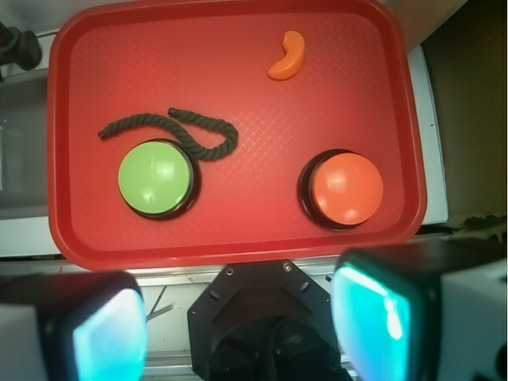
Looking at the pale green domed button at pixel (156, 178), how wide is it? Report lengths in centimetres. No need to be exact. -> Approximately 7 cm
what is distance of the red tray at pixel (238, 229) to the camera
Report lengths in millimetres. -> Approximately 285 mm
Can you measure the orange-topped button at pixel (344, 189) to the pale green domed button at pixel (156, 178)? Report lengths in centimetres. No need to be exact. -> Approximately 18 cm
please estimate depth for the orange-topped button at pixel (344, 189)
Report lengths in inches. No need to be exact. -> Approximately 10 in
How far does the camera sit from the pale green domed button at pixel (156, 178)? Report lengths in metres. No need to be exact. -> Approximately 0.25 m
